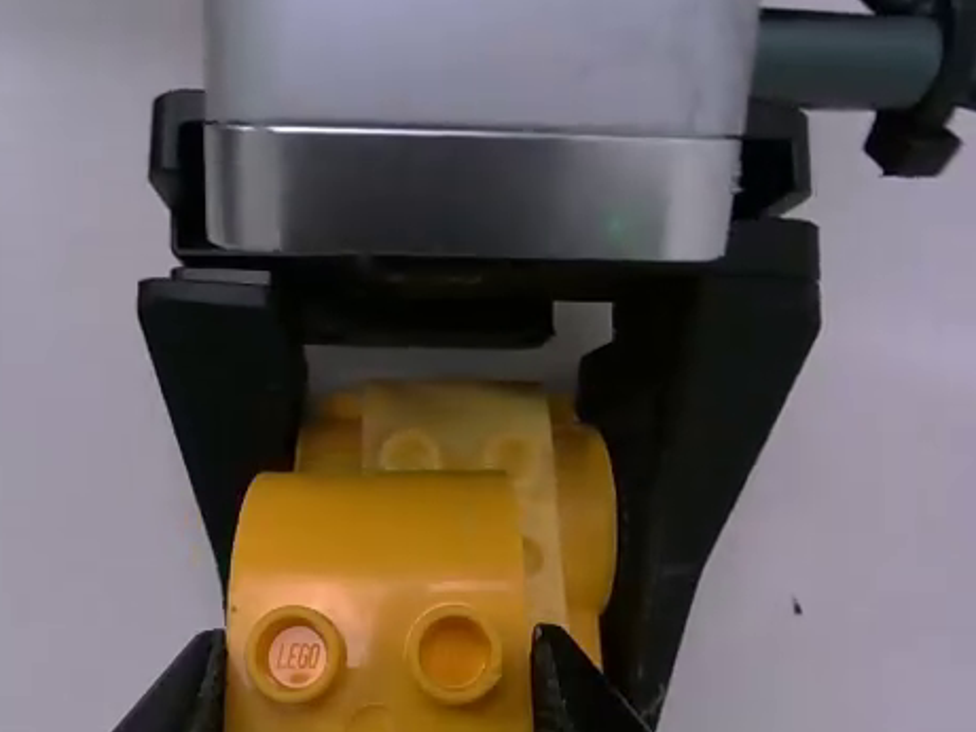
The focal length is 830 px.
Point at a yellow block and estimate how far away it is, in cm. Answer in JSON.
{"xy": [377, 701], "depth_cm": 8.4}
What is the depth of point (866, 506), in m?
0.174
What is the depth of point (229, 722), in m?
0.085
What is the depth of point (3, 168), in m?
0.230
